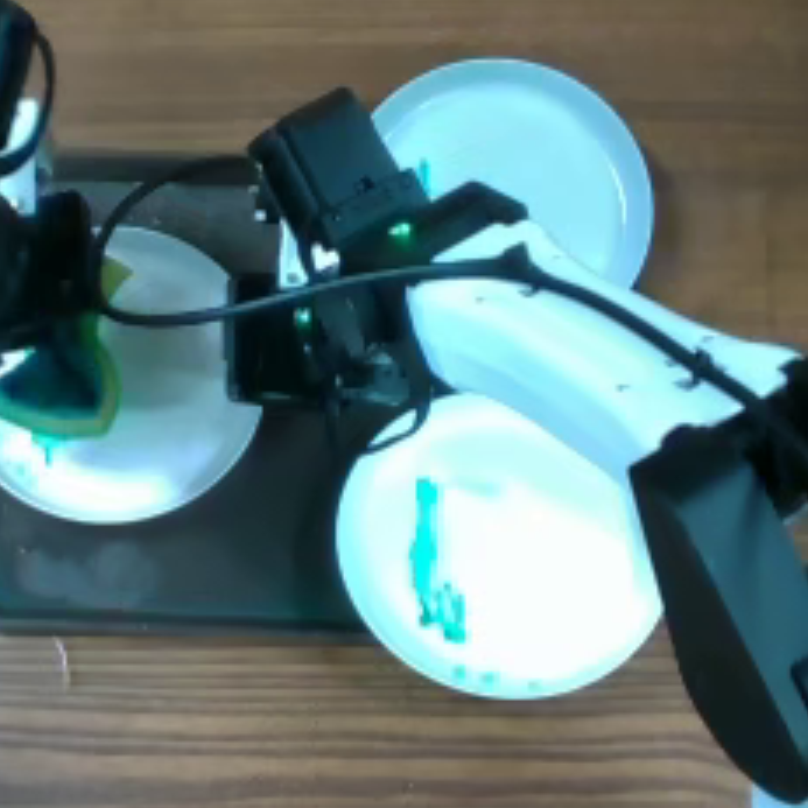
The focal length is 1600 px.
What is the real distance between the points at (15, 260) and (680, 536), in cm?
36.8
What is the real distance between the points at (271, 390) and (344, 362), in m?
0.052
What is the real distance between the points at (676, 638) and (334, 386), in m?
0.329
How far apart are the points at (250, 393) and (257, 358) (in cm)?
1.9
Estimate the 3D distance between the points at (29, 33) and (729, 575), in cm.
40.4
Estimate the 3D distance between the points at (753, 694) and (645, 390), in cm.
10.6
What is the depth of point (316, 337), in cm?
80.0
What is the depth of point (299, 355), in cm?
82.4
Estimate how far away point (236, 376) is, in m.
0.832
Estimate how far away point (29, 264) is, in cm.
76.3
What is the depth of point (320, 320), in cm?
79.3
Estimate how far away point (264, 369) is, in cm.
83.4
